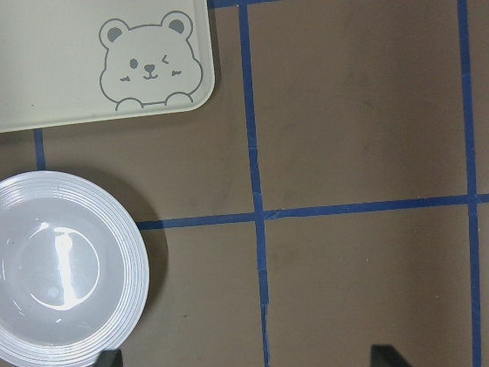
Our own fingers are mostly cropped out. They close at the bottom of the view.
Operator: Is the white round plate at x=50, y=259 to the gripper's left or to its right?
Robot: Left
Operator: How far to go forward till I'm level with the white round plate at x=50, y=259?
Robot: 0.313 metres
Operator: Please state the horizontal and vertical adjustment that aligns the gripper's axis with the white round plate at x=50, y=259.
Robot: Left 0.205 metres; down 0.036 metres
